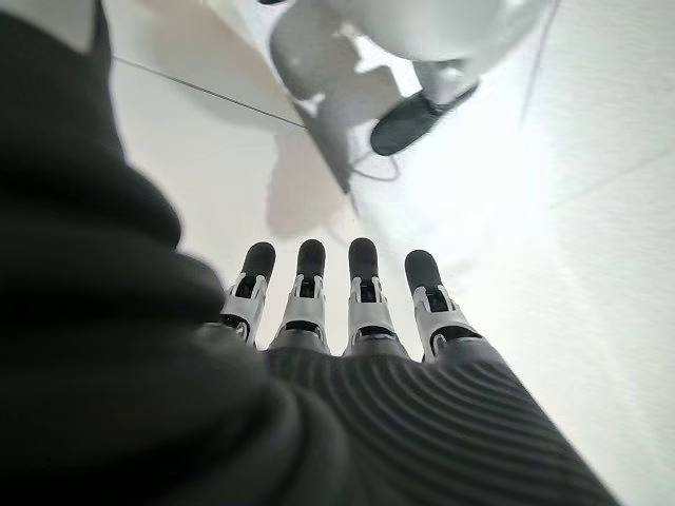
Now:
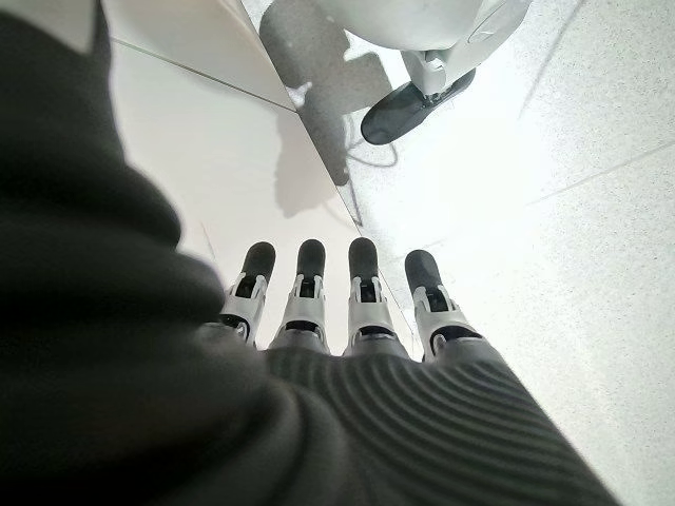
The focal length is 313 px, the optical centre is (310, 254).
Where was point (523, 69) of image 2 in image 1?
[529, 74]
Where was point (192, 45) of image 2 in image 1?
[197, 64]
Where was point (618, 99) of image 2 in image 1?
[629, 99]
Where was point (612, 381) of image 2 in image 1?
[643, 391]
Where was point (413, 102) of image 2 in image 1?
[422, 112]
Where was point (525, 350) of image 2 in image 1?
[551, 362]
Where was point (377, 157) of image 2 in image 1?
[380, 171]
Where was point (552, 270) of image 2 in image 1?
[573, 277]
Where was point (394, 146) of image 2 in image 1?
[398, 158]
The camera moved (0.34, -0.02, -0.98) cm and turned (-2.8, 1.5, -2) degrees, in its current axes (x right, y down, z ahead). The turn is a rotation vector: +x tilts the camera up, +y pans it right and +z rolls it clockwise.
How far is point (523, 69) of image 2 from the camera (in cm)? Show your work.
Same point in image 1: (529, 74)
Lens distortion: small
Corrected for the turn = (529, 74) rotated by (2.8, -1.5, 2) degrees = (530, 64)
Parallax in x = 530 − 523 = 7 px, too small to triangulate
Depth by eye ≈ 47.5 cm
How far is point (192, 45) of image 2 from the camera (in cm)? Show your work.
Same point in image 1: (197, 64)
Lens distortion: small
Corrected for the turn = (197, 64) rotated by (2.8, -1.5, 2) degrees = (191, 36)
Parallax in y = 36 − 45 = -9 px, too small to triangulate
Depth by eye ≈ 25.1 cm
